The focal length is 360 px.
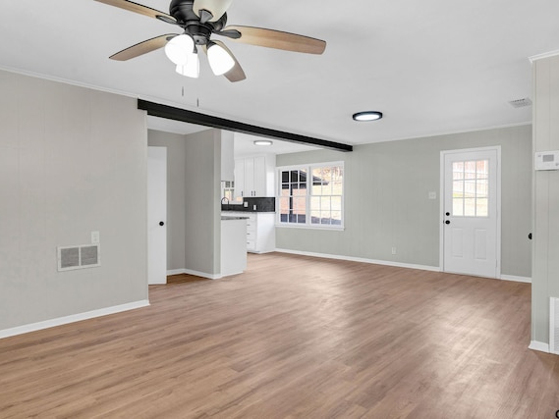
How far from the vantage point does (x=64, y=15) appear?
2.38 meters

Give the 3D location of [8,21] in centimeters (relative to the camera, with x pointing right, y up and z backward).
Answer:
(-183, 127, -247)

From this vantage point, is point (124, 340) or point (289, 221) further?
point (289, 221)

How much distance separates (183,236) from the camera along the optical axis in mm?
6192

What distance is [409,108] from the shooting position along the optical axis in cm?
462

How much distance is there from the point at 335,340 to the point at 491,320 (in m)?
1.81

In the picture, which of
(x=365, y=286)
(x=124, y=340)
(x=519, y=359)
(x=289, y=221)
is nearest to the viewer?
(x=519, y=359)

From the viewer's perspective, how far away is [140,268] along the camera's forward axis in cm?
421

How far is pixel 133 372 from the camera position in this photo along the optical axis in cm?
263

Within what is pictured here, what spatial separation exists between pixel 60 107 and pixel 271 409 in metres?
3.41

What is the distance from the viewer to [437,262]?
20.7 ft

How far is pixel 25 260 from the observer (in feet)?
11.2

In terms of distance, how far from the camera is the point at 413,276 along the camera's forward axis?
592cm

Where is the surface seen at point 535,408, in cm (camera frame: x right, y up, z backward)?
(154, -120, -210)

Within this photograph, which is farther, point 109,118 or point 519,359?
point 109,118

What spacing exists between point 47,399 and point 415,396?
2316 millimetres

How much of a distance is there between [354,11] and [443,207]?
482cm

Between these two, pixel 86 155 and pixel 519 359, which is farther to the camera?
pixel 86 155

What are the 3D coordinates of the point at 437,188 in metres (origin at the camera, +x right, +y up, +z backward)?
(2.83, 0.37, -6.30)

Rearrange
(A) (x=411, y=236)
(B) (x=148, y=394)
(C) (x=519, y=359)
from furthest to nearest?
(A) (x=411, y=236), (C) (x=519, y=359), (B) (x=148, y=394)

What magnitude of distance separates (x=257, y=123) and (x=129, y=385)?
3.98 m

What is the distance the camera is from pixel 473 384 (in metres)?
2.40

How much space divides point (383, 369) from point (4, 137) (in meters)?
3.81
